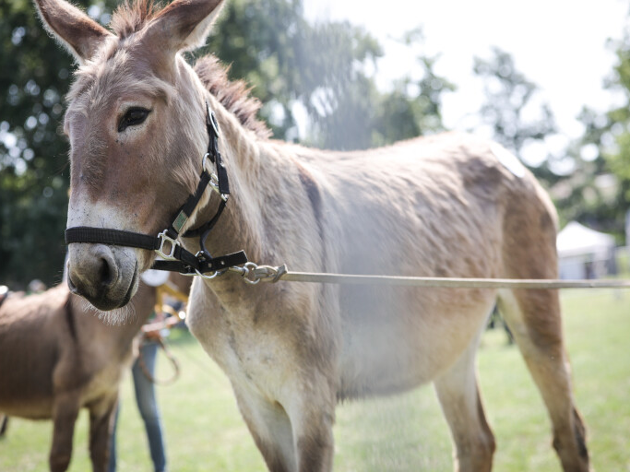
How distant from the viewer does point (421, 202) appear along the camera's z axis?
10.5ft

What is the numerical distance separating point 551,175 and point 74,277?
53.2m

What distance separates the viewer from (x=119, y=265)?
5.57ft

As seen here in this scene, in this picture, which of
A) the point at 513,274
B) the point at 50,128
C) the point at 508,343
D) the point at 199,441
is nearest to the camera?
the point at 513,274

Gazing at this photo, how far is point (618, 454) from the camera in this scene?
4.70 meters

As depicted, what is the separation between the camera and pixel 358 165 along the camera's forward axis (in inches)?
124

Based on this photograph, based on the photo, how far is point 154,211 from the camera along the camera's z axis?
71.9 inches

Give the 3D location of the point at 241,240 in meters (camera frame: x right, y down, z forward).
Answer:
(-0.30, 0.02, 2.21)

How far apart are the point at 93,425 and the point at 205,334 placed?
105 inches

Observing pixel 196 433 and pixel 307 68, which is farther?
pixel 196 433

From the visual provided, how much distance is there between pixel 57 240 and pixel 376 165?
1890 cm

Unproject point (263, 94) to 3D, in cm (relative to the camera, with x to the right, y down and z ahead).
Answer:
(-137, -375, 1452)

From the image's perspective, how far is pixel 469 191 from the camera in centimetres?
360

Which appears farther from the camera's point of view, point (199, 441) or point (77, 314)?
point (199, 441)

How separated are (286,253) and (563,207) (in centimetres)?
5639

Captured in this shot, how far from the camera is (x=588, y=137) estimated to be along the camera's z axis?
177ft

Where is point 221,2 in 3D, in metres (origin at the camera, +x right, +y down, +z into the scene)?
(-0.33, -0.82, 1.92)

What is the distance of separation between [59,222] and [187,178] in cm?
1889

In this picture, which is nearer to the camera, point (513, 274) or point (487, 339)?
point (513, 274)

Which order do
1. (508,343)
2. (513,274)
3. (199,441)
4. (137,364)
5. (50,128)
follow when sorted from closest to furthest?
1. (513,274)
2. (137,364)
3. (199,441)
4. (508,343)
5. (50,128)

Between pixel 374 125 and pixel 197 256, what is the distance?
14.6 feet

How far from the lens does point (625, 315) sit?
1426 cm

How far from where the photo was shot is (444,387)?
151 inches
